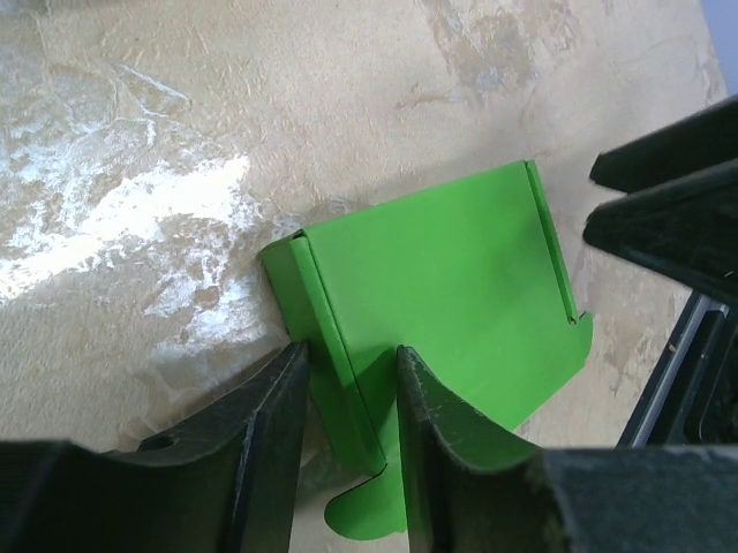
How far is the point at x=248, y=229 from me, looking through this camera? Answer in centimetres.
Roughly 15.2 centimetres
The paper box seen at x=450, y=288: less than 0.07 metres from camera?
No
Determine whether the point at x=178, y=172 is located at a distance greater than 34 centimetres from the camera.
No
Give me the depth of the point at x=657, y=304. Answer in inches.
Roughly 12.8 inches
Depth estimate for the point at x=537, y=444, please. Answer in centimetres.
Roughly 22.9 centimetres
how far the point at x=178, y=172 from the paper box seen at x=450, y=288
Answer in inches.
Roughly 4.0 inches
